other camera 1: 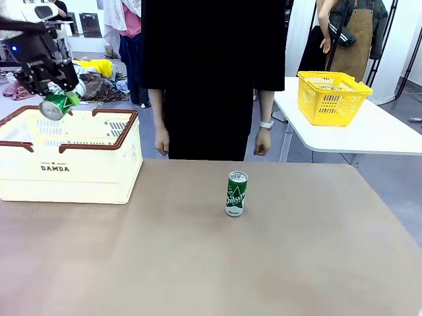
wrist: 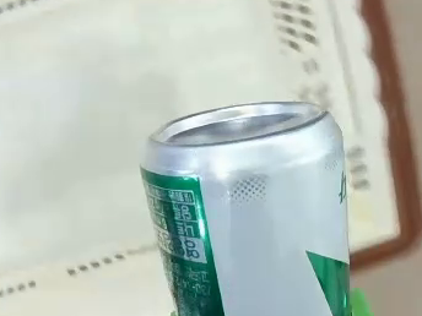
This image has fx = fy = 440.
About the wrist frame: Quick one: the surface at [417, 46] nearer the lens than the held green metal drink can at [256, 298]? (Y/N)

N.

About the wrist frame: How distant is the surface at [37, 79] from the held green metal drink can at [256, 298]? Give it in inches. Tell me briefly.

About 14.7 in apart.

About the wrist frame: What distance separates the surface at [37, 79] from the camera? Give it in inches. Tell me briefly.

I'd say 16.1 in.

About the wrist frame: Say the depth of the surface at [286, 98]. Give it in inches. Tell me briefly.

Close to 16.6 in.

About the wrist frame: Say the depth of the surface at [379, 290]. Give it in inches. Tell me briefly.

About 19.1 in from the camera.

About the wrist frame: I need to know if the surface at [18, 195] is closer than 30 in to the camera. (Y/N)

Y.

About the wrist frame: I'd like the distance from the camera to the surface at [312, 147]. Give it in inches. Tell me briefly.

3.8 in, roughly.

